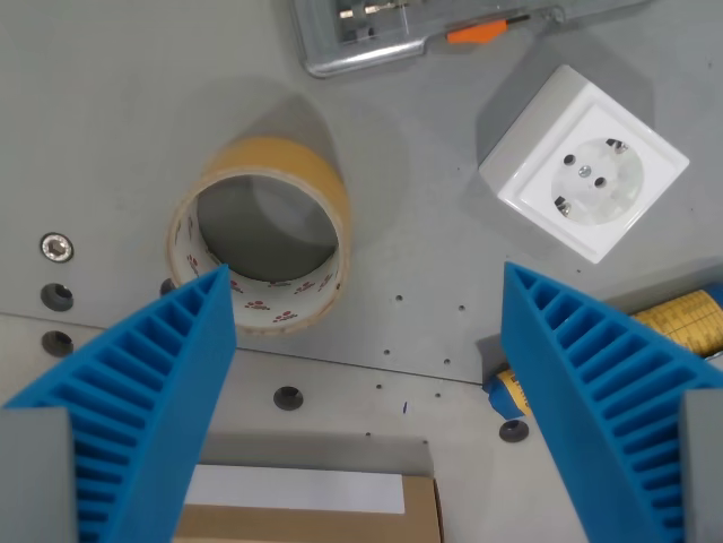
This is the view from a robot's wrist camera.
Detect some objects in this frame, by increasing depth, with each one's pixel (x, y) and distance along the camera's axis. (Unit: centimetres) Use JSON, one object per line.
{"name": "white power socket", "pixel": [576, 163], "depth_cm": 31.7}
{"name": "brown tape roll", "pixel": [260, 307], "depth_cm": 35.2}
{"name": "cardboard box", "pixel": [224, 503], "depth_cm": 40.5}

